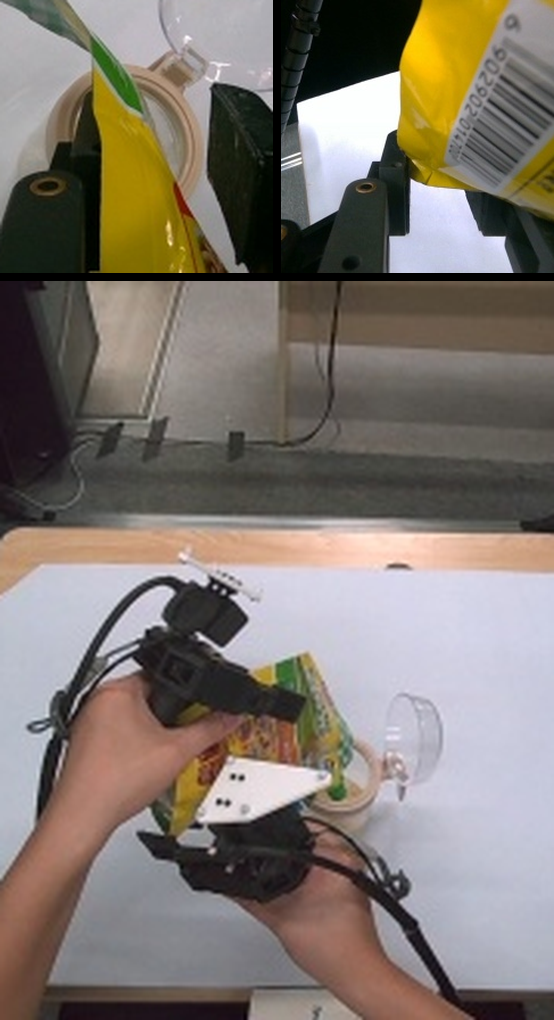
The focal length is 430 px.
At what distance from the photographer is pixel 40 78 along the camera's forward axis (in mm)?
300

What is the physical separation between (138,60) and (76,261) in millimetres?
289

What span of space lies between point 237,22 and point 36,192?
0.16 m

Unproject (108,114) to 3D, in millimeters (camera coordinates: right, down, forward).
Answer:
(-6, -5, 95)

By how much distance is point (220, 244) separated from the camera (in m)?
0.33

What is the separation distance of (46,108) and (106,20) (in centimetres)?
9.0

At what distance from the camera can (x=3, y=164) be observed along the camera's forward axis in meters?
0.28

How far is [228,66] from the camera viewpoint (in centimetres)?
21.4

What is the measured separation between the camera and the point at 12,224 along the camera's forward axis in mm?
66

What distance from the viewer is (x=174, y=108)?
23.0cm

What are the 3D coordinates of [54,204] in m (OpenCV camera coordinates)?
(-0.013, 0.011, 0.071)

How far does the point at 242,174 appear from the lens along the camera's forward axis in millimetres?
86

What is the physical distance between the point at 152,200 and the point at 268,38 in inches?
5.69

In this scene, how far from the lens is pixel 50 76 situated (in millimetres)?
303

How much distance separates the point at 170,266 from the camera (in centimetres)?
7.1

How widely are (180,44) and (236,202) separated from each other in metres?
0.14

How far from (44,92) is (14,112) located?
0.084 ft

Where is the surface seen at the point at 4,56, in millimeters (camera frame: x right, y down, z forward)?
(-90, -55, 293)
